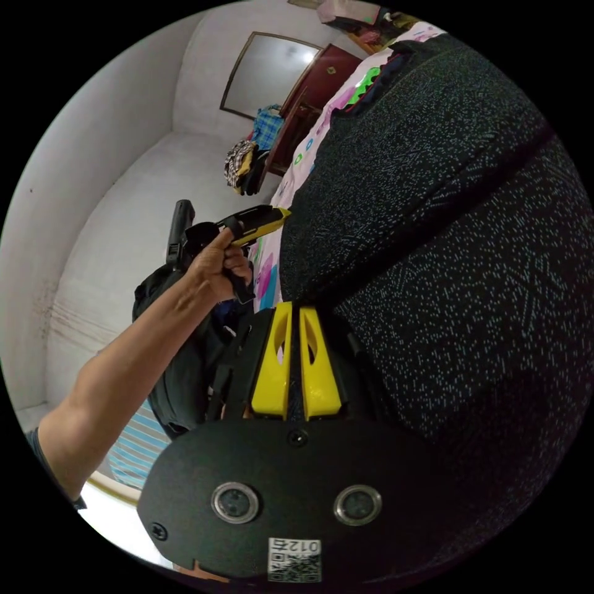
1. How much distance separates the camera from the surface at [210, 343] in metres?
about 0.53m
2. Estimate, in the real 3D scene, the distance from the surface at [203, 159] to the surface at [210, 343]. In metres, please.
about 2.91m
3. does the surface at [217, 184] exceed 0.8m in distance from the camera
yep
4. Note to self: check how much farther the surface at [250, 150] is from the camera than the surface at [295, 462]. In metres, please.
about 1.25m
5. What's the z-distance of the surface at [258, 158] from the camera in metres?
about 1.41m
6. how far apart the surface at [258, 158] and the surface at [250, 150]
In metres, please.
about 0.13m
